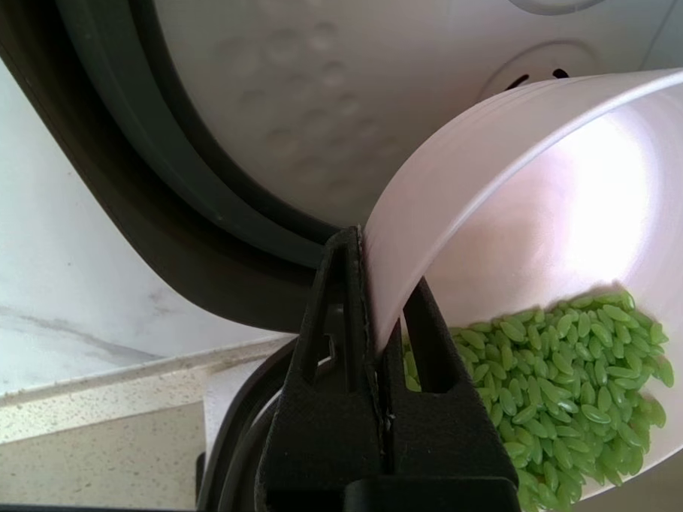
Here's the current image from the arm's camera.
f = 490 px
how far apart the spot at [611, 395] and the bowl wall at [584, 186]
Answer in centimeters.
That's roughly 7.0 cm.
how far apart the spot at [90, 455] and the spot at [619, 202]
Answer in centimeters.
That's roughly 40.3 cm.
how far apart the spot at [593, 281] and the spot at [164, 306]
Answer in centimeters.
That's roughly 27.2 cm.
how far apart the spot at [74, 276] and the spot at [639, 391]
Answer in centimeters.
That's roughly 31.7 cm.
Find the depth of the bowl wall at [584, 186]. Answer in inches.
Roughly 6.2 in from the viewpoint.
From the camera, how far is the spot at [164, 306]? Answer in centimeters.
34.1 cm or so.
